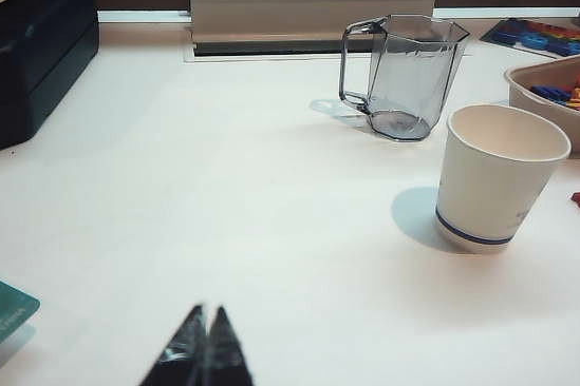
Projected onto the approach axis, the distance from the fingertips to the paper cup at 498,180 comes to 181 mm.
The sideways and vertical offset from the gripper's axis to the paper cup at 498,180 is 157 mm right and 89 mm down.
